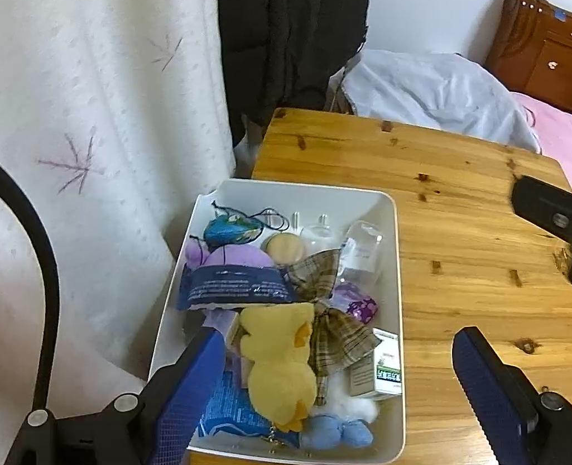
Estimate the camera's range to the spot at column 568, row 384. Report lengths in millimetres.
302 millimetres
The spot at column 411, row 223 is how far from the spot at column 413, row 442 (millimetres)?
300 millimetres
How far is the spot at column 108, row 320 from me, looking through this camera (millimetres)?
273 millimetres
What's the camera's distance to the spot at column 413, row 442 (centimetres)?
29.5 centimetres
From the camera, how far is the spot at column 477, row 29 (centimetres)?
83.6 centimetres
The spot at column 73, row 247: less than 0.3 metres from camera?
yes
